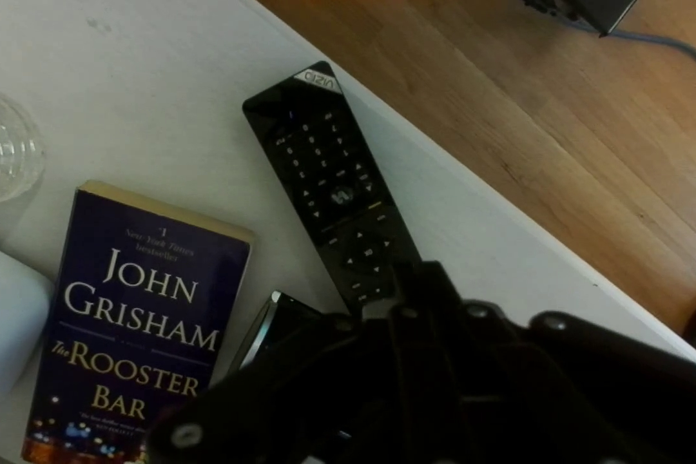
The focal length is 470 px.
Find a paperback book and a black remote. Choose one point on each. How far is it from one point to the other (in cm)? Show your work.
Paperback book: pixel (138, 309), depth ≈ 28.6 cm
Black remote: pixel (335, 187), depth ≈ 27.3 cm
Difference in the image plane ≈ 13.9 cm
Depth difference = 28.6 − 27.3 = 1.3 cm
Total distance = √(difference in the image plane² + depth difference²) = √(13.9² + 1.3²) = 14.0 cm
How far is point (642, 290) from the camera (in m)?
1.021
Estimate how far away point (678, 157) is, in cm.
94.4
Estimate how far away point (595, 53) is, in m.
0.895
